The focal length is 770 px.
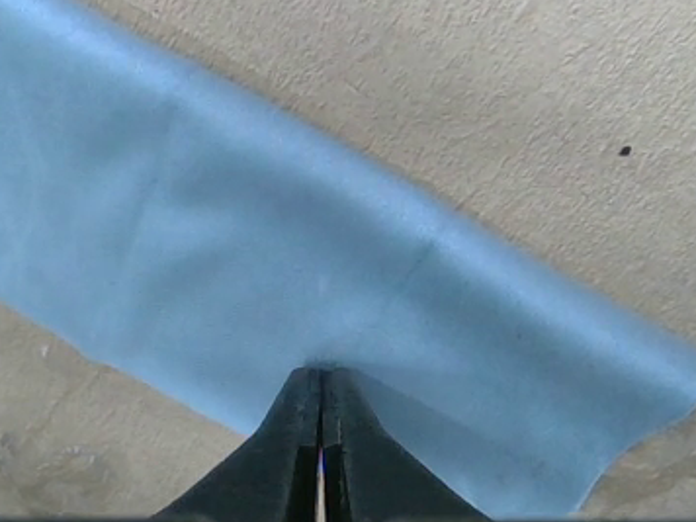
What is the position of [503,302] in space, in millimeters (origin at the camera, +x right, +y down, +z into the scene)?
(27, 7, 135)

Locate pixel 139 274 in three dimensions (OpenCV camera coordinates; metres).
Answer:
(-0.041, 0.003, 0.151)

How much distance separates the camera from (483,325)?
0.452 feet

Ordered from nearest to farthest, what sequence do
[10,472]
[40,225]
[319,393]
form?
[319,393] → [40,225] → [10,472]

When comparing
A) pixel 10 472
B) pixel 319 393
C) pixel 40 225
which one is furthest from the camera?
pixel 10 472

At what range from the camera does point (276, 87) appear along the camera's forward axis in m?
0.13

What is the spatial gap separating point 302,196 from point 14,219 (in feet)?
0.20

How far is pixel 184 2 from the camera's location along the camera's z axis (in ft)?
0.43

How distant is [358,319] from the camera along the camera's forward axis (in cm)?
14.4

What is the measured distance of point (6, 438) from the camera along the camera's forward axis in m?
0.18

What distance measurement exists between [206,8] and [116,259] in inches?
2.03

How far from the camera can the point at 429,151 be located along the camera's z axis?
0.13 metres

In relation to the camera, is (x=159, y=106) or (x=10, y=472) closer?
(x=159, y=106)

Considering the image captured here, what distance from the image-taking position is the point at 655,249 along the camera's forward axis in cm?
13.0

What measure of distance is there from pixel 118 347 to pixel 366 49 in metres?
0.08

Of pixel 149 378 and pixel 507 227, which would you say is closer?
pixel 507 227

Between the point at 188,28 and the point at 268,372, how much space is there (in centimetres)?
6.6

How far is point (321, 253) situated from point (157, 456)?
65mm

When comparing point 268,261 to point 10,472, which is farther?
point 10,472

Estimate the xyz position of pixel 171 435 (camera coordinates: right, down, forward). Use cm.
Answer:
(-3.9, 3.8, 16.5)

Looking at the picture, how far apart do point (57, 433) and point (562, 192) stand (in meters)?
0.12

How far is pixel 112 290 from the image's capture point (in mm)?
154

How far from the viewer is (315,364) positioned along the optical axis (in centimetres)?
15.0
